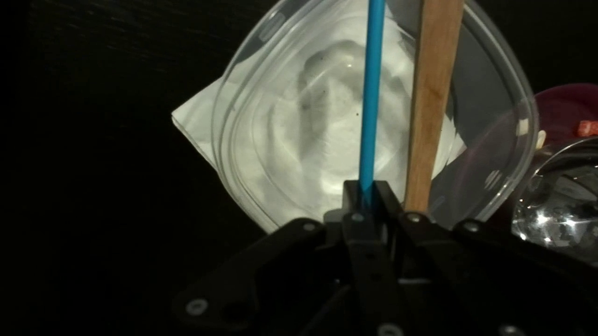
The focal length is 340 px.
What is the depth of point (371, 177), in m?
0.16
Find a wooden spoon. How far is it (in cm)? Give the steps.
Location: (426, 90)
Endpoints: (412, 102), (446, 106)
Size in pixels = √((446 − 412)² + (106 − 102)²) = 34 px
Actual size ≈ 1.7 cm
Depth = focal length × actual size ÷ size in pixels = 340 × 1.7 ÷ 34 = 17.0 cm
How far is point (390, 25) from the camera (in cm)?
24.7
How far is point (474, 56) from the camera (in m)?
0.19
